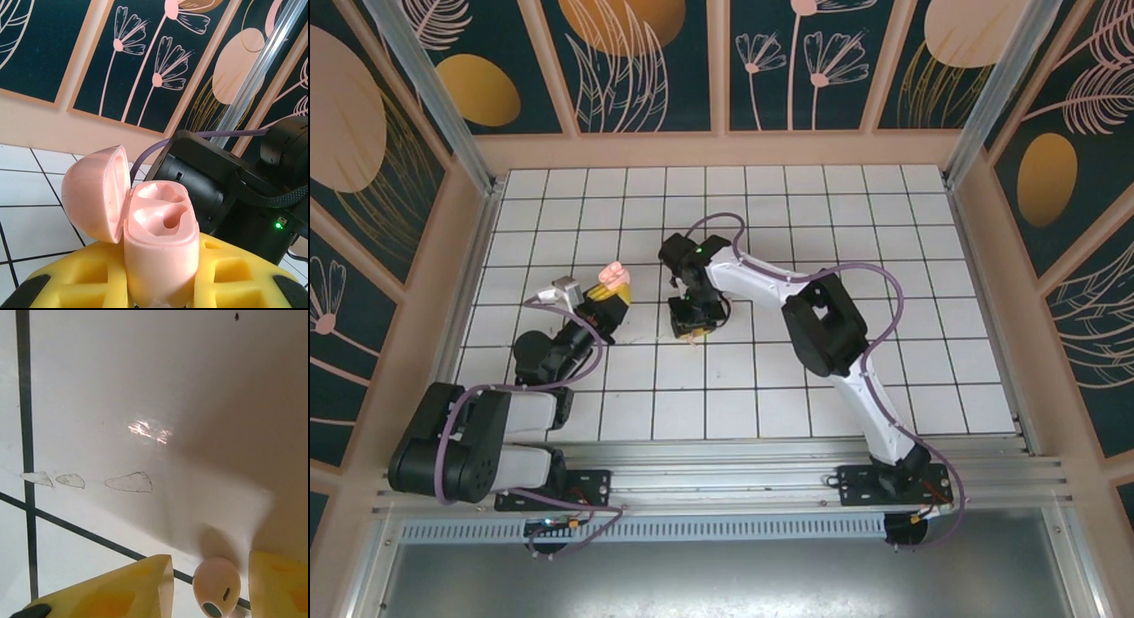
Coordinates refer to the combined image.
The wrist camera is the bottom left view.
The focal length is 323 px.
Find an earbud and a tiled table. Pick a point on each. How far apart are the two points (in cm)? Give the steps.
Earbud: at (216, 582), depth ≈ 9.0 cm
Tiled table: at (186, 374), depth ≈ 7.3 cm
Gap across the image ≈ 5.5 cm
Depth gap = 9.0 − 7.3 = 1.7 cm
Distance = √(gap across the image² + depth gap²) = √(5.5² + 1.7²) = 5.8 cm
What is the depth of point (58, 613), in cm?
6.1
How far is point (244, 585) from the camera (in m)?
0.10
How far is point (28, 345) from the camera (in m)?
0.08
